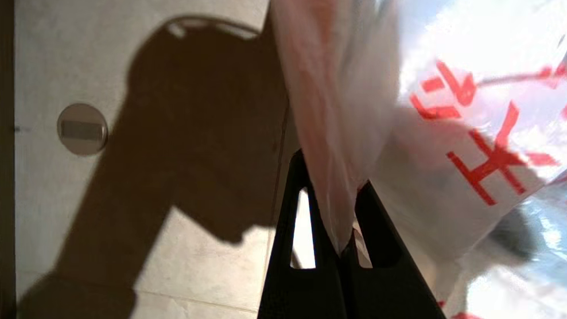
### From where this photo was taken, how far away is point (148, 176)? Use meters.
Somewhere near 0.430 m.

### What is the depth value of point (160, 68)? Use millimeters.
Estimated at 409 mm.

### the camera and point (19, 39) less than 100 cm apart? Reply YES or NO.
YES

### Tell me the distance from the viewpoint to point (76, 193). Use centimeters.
It's 44.4 cm away.

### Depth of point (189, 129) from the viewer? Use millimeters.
416 mm or so.

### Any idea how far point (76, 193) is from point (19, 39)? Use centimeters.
About 18.2 cm apart.

